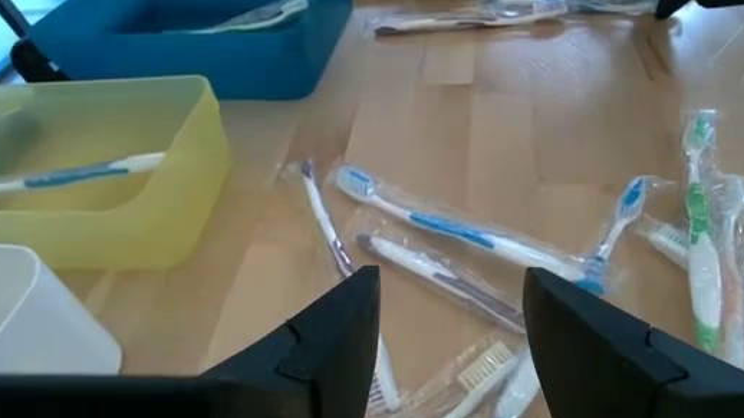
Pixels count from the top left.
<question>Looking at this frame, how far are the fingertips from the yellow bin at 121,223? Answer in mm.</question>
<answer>225</answer>
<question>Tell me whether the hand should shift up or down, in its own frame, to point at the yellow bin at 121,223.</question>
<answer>down</answer>
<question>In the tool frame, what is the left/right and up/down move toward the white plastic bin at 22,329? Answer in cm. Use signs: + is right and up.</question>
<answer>-17.1, -5.9</answer>
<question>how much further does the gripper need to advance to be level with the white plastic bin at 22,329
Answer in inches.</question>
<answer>2.6</answer>
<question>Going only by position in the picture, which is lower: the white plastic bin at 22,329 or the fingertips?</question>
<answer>the white plastic bin at 22,329</answer>
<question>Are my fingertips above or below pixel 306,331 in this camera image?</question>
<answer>above</answer>
